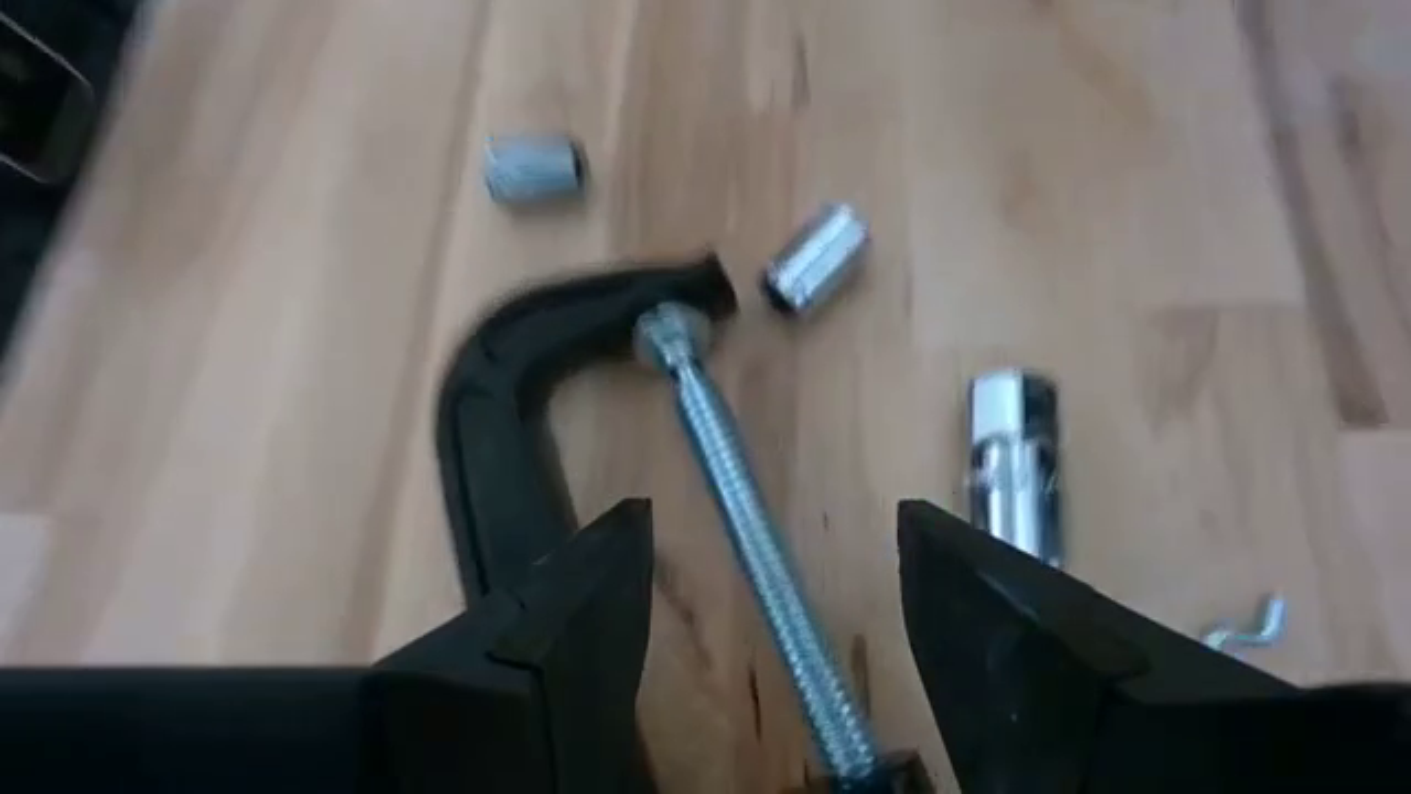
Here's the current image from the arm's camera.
The estimated width of the short socket near 816,263 is 1.6 cm.
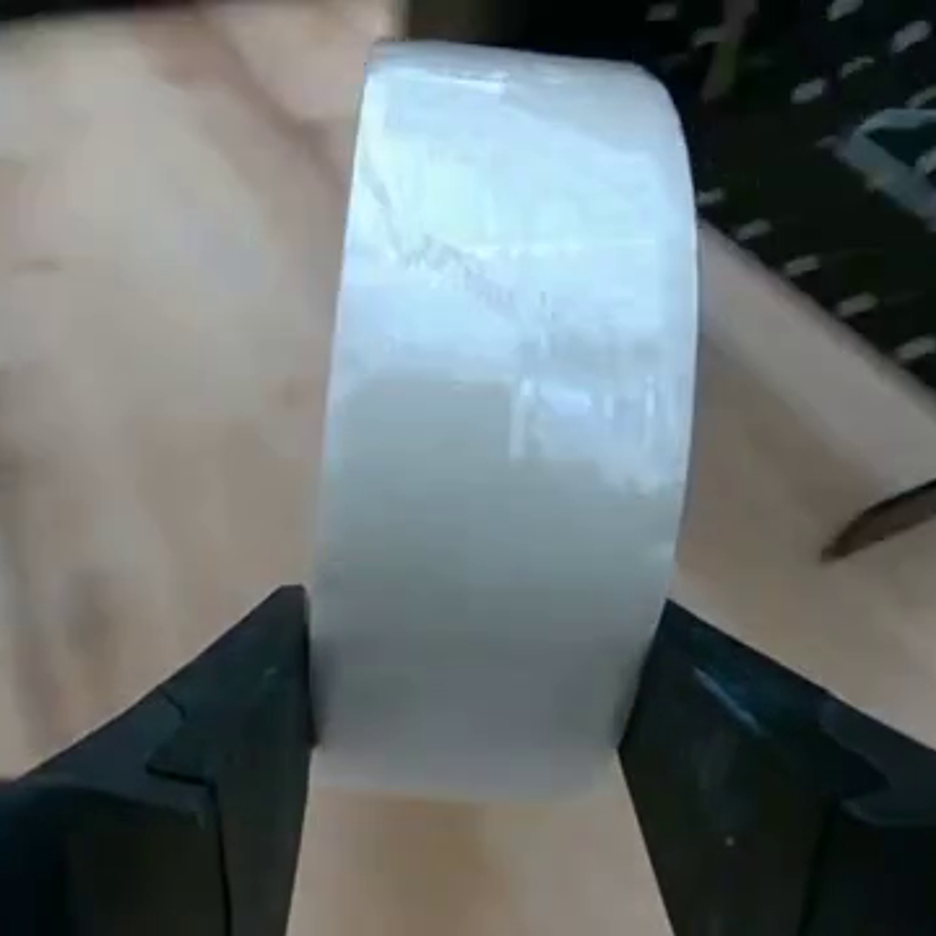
The estimated width of the roll near 516,336 is 3.5 cm.
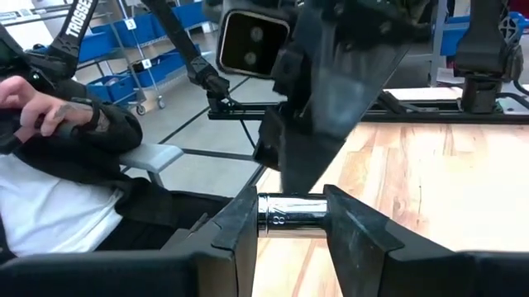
The estimated width of the short silver cylinder near 291,214 is 1.5 cm.
